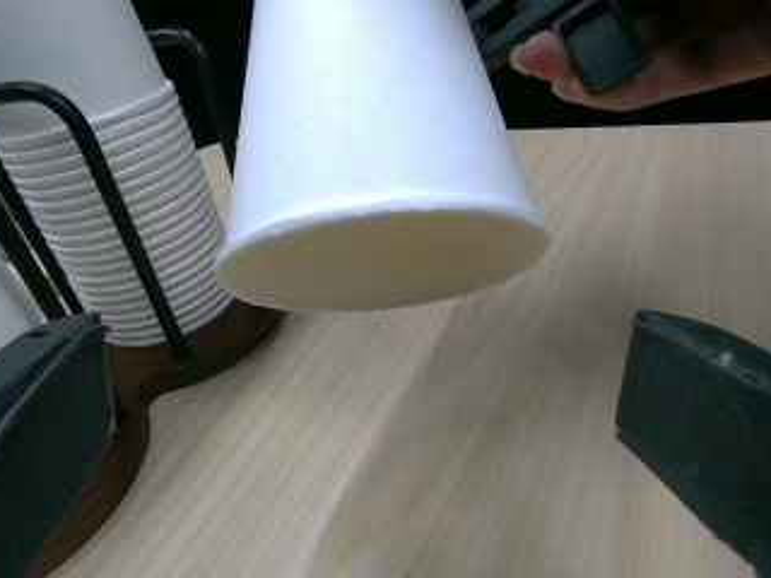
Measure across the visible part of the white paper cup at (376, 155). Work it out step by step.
Actual span ≈ 6.0 cm
Edges: (239, 155), (514, 155)
Span in the image = 514 − 239 = 275 px
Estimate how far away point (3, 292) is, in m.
0.165
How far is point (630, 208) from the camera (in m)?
0.272
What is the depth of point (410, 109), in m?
0.104
